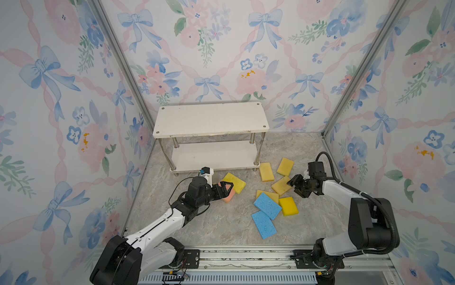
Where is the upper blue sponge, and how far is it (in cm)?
(267, 206), 87.2 cm
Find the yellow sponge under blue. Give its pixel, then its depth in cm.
(273, 197), 92.6 cm
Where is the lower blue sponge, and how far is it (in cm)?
(265, 225), 83.3 cm
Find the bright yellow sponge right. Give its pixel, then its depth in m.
(289, 207), 0.879 m
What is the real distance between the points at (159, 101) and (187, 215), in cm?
75.8
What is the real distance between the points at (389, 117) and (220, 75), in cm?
81.4
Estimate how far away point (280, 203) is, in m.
0.90
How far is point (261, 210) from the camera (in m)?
0.87
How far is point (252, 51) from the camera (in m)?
0.86
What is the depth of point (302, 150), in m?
1.14
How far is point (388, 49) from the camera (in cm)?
77.3
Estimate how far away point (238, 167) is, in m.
0.98
